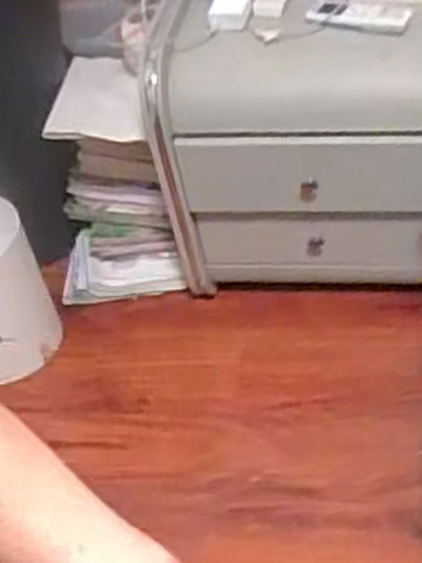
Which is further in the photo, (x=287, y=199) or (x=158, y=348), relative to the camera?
(x=158, y=348)

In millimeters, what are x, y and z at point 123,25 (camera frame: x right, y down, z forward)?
(-134, -407, 1364)

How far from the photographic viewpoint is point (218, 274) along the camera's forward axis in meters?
1.412

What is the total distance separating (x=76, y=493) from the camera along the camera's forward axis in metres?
0.434

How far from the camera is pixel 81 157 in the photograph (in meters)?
1.464

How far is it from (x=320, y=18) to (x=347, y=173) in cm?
23.1

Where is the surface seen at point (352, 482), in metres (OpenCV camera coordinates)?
(0.207, 0.296, 1.145)

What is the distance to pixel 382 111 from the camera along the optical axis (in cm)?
113.9

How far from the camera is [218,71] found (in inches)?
46.74

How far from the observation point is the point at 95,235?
60.48 inches

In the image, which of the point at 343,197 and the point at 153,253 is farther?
the point at 153,253

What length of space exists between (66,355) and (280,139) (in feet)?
1.816

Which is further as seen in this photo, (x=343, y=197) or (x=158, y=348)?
(x=158, y=348)

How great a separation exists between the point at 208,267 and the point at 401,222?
1.157 feet

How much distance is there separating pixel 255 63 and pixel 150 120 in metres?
0.178

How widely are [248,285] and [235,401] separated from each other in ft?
0.716

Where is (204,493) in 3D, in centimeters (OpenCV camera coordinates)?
(-0.9, 31.4, 117.8)

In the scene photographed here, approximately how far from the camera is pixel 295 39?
3.962 ft

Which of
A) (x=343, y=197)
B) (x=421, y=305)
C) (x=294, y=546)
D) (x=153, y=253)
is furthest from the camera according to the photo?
(x=153, y=253)

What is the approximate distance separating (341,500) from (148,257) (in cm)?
58.8

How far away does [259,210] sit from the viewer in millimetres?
1273

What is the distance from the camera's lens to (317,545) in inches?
43.23

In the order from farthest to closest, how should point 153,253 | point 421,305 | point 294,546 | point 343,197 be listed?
point 153,253
point 421,305
point 343,197
point 294,546
